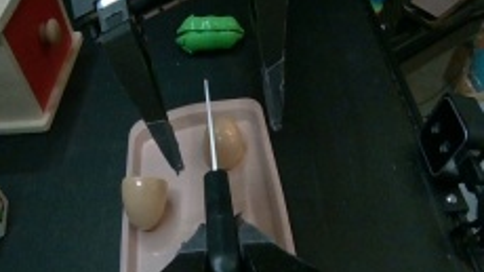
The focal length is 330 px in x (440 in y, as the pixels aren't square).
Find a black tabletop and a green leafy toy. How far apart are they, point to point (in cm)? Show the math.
Black tabletop: pixel (346, 167), depth: about 31.5 cm
Green leafy toy: pixel (209, 30), depth: about 40.8 cm
Offset across the image: about 18.6 cm
Depth offset = 40.8 - 31.5 = 9.3 cm
Straight-line distance = sqrt(offset across the image^2 + depth offset^2) = sqrt(18.6^2 + 9.3^2) = 20.8 cm
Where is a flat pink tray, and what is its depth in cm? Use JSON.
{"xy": [167, 230], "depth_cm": 30.6}
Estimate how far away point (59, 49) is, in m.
0.420
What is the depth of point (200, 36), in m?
0.411
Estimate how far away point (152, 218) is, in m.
0.293
